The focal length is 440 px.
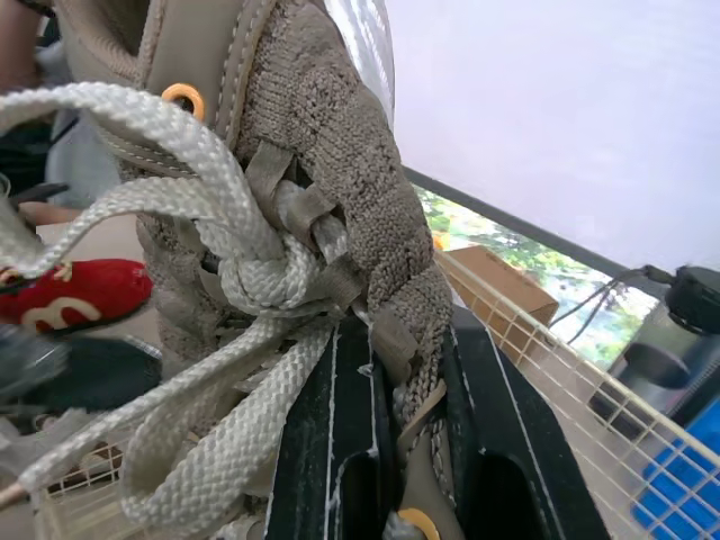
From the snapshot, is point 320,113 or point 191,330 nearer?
point 320,113

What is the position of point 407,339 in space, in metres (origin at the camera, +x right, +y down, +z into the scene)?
(0.008, 0.011, 0.072)

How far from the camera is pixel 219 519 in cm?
7.8

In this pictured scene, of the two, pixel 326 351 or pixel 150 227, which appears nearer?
pixel 326 351

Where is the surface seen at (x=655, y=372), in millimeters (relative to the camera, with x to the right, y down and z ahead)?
(301, 100, 442)

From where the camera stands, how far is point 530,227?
0.757m

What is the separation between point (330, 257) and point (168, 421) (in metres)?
0.043

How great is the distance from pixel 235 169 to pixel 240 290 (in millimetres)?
22

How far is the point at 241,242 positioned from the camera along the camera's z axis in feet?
0.251

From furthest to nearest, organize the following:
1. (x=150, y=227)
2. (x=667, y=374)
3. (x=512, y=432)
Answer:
1. (x=667, y=374)
2. (x=150, y=227)
3. (x=512, y=432)

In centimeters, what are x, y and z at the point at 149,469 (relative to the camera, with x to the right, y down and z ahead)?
(-3.9, 3.6, 8.0)

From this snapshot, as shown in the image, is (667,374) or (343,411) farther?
(667,374)

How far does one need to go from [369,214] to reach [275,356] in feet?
0.122

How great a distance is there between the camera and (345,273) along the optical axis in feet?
0.255

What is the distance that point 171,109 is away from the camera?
0.239 ft

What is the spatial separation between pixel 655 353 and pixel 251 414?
19.07 inches

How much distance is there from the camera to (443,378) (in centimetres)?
7.0

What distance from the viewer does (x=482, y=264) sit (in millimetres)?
554

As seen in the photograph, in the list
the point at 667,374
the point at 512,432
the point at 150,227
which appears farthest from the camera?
the point at 667,374

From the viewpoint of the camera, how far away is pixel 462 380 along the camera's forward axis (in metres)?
0.065

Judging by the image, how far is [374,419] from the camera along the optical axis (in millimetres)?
62

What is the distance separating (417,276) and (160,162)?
1.98 inches
